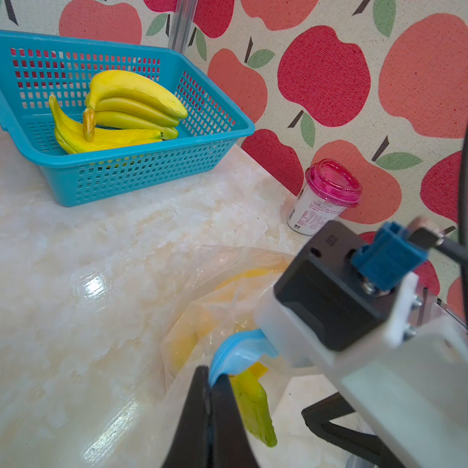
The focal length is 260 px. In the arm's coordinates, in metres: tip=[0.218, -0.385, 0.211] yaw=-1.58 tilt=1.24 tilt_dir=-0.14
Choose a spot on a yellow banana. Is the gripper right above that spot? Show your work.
Yellow banana: at (112, 119)
Going straight down, the gripper lands at: (135, 444)
Offset right in the picture ≈ -0.120 m
Offset up in the picture ≈ 0.406 m
Picture right, in the arm's axes = (cos(yaw), sin(yaw)) = (cos(-1.58), sin(-1.58)) = (-0.009, -1.000)
Picture up, in the arm's axes = (-sin(yaw), cos(yaw)) = (1.000, -0.009)
Move = offset right × picture right + offset up × picture up = -0.120 × (-0.009, -1.000) + 0.406 × (1.000, -0.009) = (0.407, 0.116) m
New position = tip + move = (0.218, -0.385) + (0.407, 0.116) = (0.625, -0.269) m
Distance to move = √(0.407² + 0.116²) = 0.423 m
Lined up (within 0.02 m)? 0.423 ≥ 0.02, so no
